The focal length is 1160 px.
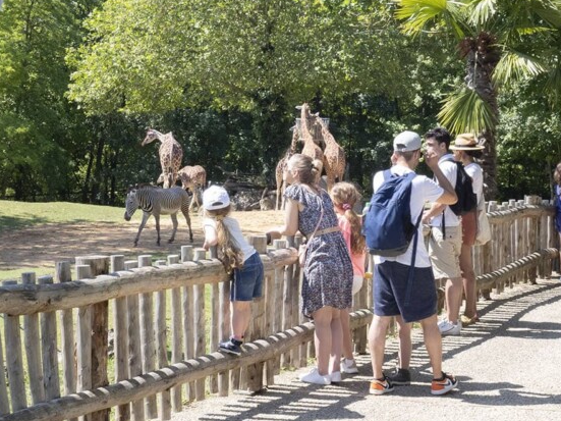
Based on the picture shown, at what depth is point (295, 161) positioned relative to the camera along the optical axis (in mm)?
9165

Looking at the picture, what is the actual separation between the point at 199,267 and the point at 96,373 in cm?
141

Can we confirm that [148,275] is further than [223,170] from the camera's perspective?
No

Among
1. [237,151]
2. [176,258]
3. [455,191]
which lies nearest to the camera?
[176,258]

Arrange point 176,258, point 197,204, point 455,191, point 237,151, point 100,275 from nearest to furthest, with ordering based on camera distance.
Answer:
point 100,275 < point 176,258 < point 455,191 < point 197,204 < point 237,151

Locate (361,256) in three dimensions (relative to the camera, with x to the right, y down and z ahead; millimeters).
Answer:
(763, 428, 10826)

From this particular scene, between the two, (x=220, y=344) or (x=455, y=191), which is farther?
(x=455, y=191)

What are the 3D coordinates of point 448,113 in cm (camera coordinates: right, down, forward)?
(245, -141, 1678)

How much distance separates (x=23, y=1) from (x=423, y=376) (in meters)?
42.1

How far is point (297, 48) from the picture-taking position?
1482 inches

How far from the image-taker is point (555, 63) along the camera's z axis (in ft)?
59.0

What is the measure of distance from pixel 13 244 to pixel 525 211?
13.5 metres

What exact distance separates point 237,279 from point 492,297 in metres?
6.88

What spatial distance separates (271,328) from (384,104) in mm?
40841

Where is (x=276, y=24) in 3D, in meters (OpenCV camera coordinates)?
(-0.13, -5.96, 37.15)

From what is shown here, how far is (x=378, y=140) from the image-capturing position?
166ft

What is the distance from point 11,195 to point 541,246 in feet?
144

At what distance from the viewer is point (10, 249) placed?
24925mm

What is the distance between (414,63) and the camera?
39.9m

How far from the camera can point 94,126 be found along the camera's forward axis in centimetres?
5623

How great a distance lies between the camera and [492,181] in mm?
18330

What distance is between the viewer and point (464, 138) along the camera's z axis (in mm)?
12733

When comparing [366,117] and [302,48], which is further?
[366,117]
